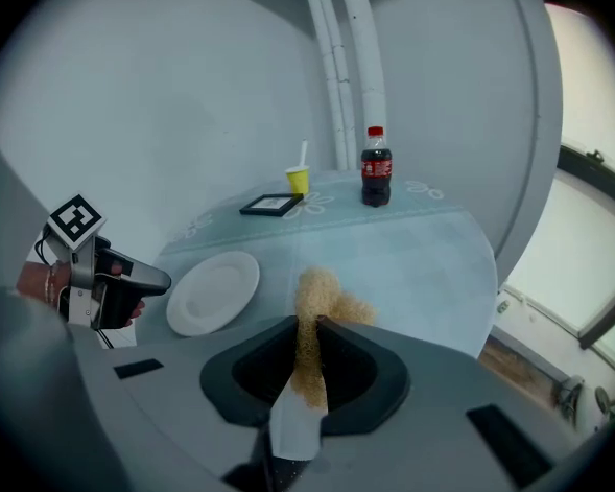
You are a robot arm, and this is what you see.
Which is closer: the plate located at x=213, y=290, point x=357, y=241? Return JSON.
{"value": "plate located at x=213, y=290"}
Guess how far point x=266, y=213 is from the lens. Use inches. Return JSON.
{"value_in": 15.1}
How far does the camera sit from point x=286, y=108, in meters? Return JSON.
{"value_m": 0.687}
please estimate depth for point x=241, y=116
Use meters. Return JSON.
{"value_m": 0.598}
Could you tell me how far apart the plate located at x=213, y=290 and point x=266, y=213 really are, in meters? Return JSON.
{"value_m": 0.234}
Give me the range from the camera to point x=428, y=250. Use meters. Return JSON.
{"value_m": 0.197}
